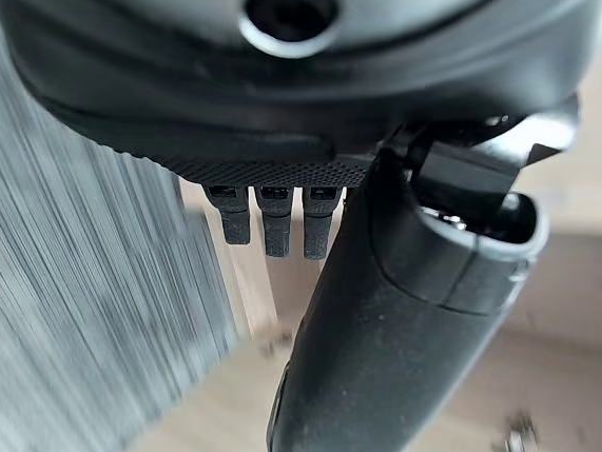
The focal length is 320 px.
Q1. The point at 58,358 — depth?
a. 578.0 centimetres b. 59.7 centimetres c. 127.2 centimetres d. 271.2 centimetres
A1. b

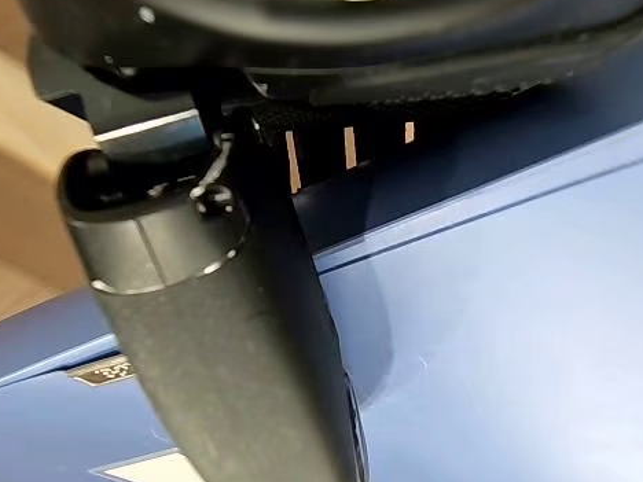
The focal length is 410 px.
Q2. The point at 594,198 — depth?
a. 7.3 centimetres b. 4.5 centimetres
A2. a

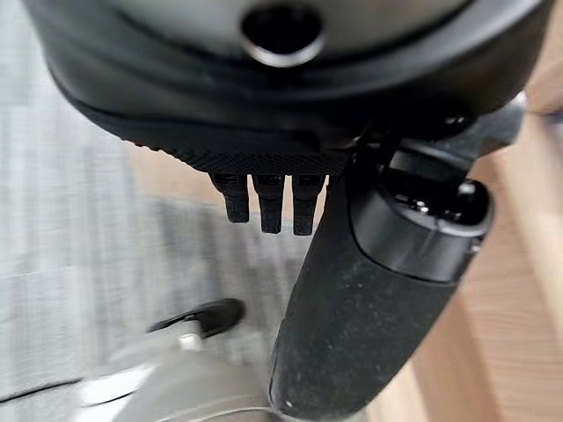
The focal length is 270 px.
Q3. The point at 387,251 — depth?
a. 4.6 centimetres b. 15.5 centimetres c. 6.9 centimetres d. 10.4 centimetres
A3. c

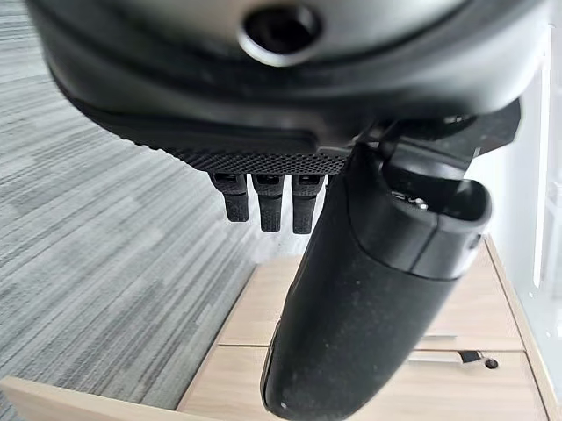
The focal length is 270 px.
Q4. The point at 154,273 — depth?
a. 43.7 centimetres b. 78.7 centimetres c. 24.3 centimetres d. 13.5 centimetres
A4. b

